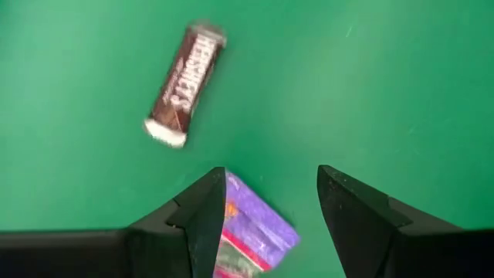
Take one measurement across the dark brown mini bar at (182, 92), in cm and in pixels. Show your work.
True size ≈ 8.8 cm
Opposite edges: (161, 140), (212, 26)
Size in pixels = sqrt((212 - 161)^2 + (140 - 26)^2) = 125 px
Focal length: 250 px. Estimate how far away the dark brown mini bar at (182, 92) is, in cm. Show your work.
Depth = focal length * true size / size in pixels = 250 * 8.8 / 125 = 17.6 cm
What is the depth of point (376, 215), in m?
0.07
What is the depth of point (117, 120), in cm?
18.2
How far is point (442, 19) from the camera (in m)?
0.18
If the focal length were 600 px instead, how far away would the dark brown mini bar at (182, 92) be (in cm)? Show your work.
Depth = focal length * true size / size in pixels = 600 * 8.8 / 125 = 42.2 cm
